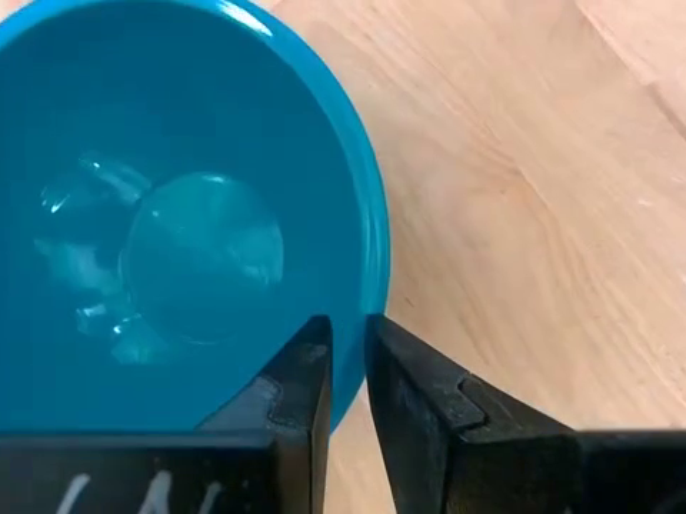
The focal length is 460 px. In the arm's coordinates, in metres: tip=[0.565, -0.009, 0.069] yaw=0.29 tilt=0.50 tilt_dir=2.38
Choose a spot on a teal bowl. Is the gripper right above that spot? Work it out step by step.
Teal bowl: pixel (140, 206)
Spot straight below the gripper: (353, 342)
Gap right in the image ~ -0.088 m
Gap up in the image ~ 0.046 m
Image right, in the arm's axes = (cos(yaw), sin(yaw)) = (cos(0.29), sin(0.29)) = (0.958, 0.286)
Image up, in the arm's axes = (-sin(yaw), cos(yaw)) = (-0.286, 0.958)
Move = gap right * image right + gap up * image up = -0.088 * (0.958, 0.286) + 0.046 * (-0.286, 0.958) = (-0.097, 0.019) m
Target = tip + move = (0.565, -0.009) + (-0.097, 0.019) = (0.468, 0.010) m
Distance to move = sqrt((-0.097)**2 + 0.019**2) = 0.099 m
Lined up (within 0.02 m)? 0.099 >= 0.02, so no
